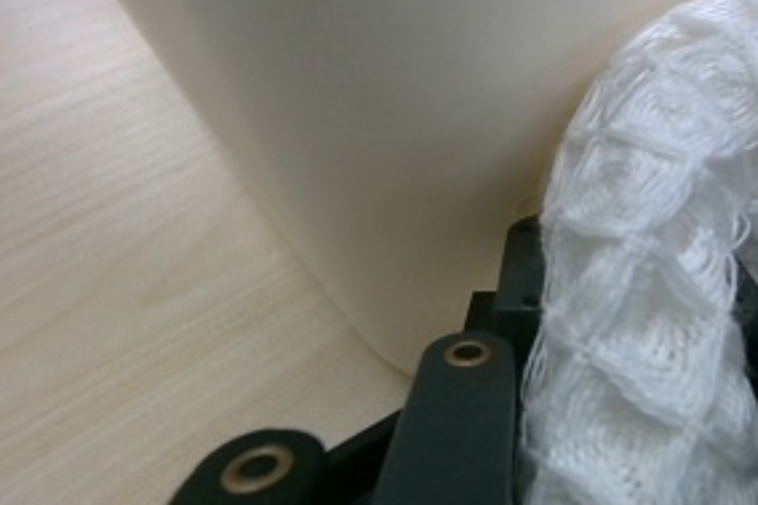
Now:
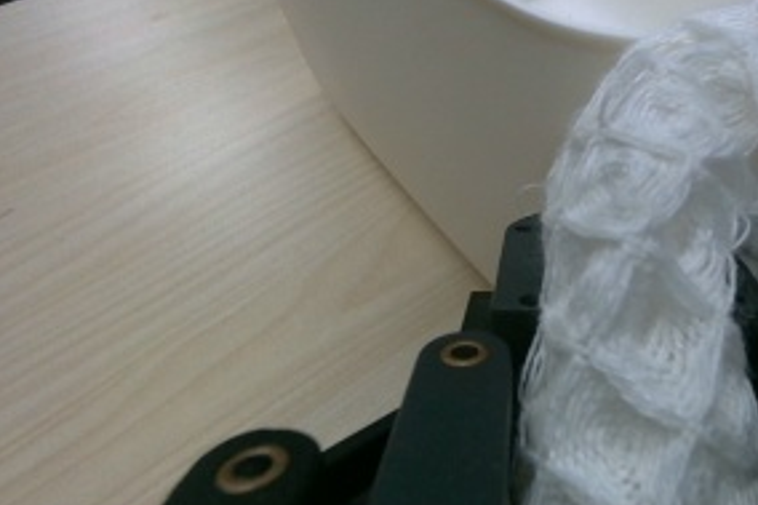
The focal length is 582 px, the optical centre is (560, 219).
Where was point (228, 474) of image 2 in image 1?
on the gripper
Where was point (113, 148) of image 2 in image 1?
out of view
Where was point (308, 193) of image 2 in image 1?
[124, 164]
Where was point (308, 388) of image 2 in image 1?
[83, 403]
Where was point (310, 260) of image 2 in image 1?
[114, 244]
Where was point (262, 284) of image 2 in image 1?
[47, 273]
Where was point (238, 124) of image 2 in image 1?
[51, 81]
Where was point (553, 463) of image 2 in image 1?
moved
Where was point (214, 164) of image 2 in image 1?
[10, 127]
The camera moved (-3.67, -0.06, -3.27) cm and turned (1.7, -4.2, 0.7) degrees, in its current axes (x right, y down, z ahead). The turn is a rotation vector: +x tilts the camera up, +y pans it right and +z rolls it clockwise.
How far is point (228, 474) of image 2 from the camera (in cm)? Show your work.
In image 1: it moves with the camera, so can't triangulate
Estimated depth ≈ 5.9 cm
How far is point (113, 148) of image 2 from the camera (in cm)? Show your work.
In image 1: out of view, so can't triangulate
Estimated depth ≈ 29.6 cm
